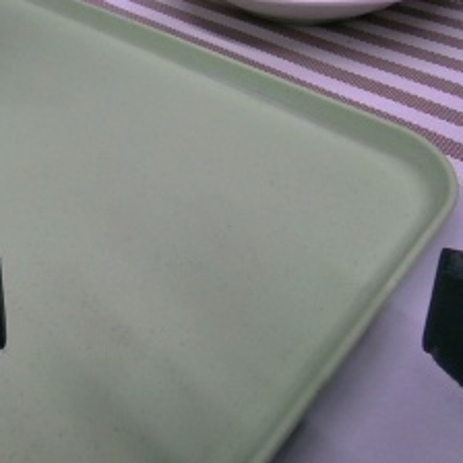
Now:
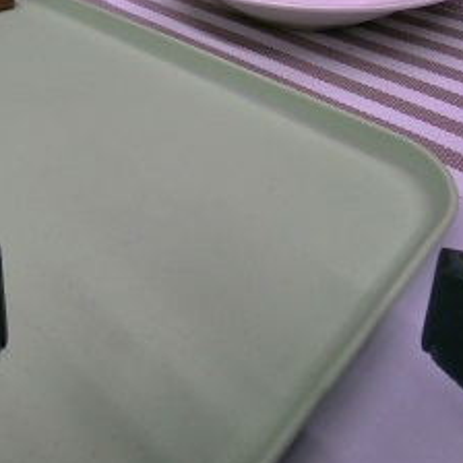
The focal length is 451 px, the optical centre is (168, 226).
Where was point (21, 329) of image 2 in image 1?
[24, 325]
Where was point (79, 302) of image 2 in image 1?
[81, 298]
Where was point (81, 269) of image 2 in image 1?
[83, 266]
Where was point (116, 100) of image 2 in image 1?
[116, 98]
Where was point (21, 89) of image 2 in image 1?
[22, 90]
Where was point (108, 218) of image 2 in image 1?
[109, 214]
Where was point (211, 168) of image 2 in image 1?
[211, 163]
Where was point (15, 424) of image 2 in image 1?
[19, 418]
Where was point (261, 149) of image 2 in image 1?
[260, 144]
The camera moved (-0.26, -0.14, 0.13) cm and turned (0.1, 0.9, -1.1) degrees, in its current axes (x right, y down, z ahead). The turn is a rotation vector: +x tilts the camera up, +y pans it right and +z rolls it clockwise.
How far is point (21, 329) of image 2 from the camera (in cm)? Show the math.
Match in image 1: (24, 325)
Lens distortion: small
Without the rotation = (24, 325) rotated by (-0.1, -0.9, 1.1) degrees = (14, 323)
Disparity in x = 14 − 21 = -7 px, too small to triangulate
Estimated depth ≈ 14.7 cm
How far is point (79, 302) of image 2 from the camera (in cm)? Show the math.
Match in image 1: (81, 298)
Lens distortion: small
Without the rotation = (81, 298) rotated by (-0.1, -0.9, 1.1) degrees = (72, 297)
Disparity in x = 72 − 79 = -7 px, too small to triangulate
Estimated depth ≈ 15.2 cm
